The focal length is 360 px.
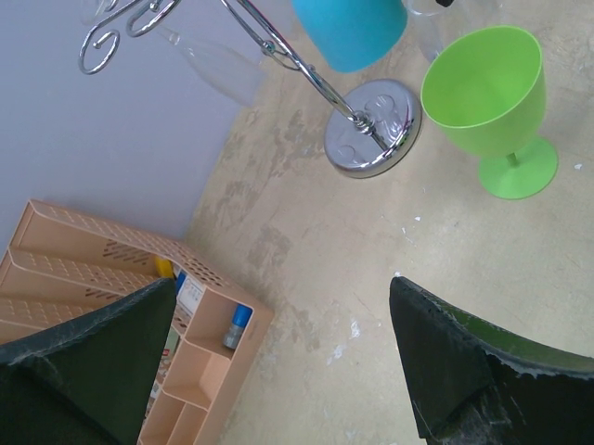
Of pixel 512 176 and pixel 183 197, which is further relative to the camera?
pixel 183 197

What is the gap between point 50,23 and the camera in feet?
1.716

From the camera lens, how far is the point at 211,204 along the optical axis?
724 mm

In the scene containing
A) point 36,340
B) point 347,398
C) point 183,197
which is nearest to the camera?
point 36,340

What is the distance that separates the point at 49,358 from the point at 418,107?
0.489m

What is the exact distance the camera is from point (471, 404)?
8.0cm

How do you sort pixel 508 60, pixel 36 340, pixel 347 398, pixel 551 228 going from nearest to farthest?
pixel 36 340, pixel 508 60, pixel 551 228, pixel 347 398

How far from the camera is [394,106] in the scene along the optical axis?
48.8 centimetres

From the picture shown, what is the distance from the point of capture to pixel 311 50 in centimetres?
65.8

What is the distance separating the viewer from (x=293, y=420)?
1.538ft

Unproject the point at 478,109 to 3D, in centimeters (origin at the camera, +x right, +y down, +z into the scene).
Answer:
(15.8, -10.4, 32.1)

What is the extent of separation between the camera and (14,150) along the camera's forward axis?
0.536 metres

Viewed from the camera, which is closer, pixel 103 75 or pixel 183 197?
pixel 103 75

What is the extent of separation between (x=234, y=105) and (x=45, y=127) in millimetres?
341

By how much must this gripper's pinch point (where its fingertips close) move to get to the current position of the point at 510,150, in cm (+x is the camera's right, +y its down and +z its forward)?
(17.7, -8.6, 14.1)

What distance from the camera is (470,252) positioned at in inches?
15.38

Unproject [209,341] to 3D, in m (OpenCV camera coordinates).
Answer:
(-0.137, 0.172, 0.533)

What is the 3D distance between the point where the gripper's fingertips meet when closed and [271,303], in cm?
41.3

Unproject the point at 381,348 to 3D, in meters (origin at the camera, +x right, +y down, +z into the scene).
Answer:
(0.094, 0.144, 0.423)

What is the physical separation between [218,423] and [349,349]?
244 mm

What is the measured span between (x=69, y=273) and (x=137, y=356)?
550 mm

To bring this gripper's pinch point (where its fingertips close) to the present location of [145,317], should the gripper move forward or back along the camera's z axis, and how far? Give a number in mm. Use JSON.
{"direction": "back", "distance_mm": 29}

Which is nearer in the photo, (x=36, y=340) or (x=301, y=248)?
(x=36, y=340)

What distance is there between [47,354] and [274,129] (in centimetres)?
62.2

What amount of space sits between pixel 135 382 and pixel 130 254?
2.100ft

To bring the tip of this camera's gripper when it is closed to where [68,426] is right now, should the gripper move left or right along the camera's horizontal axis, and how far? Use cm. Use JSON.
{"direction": "left", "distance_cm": 4.4}

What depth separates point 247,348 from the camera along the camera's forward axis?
521mm
